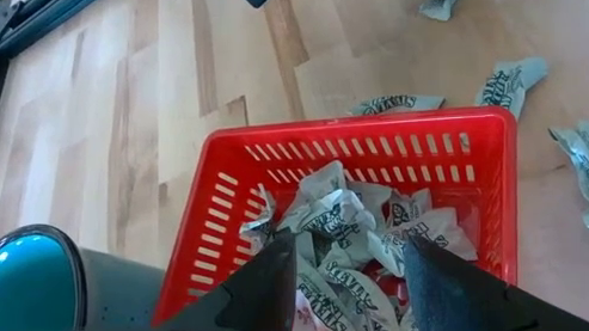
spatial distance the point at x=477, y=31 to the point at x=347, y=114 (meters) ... 0.09
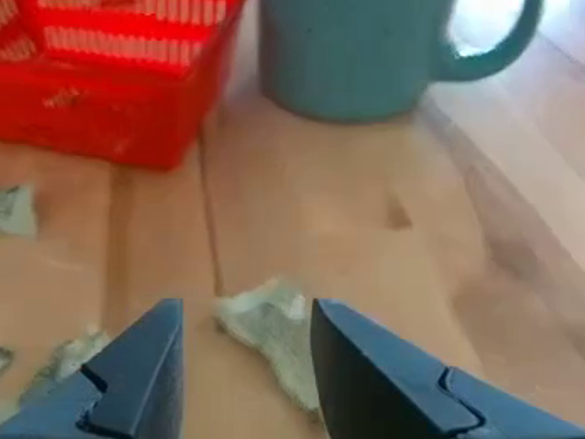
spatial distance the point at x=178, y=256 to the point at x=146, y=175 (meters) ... 0.06
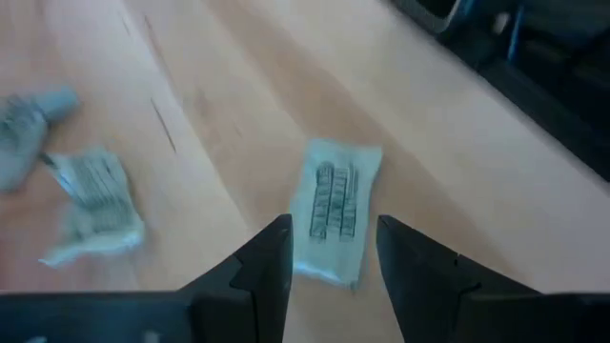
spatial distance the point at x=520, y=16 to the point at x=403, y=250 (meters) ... 0.16
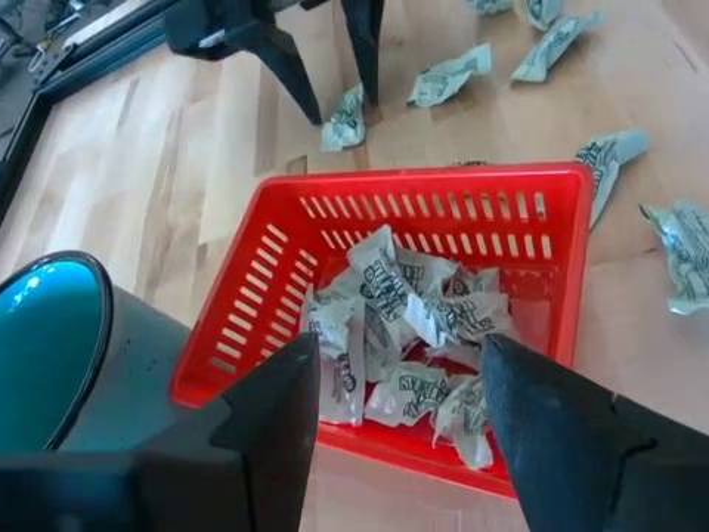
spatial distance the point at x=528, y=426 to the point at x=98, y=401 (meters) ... 0.15
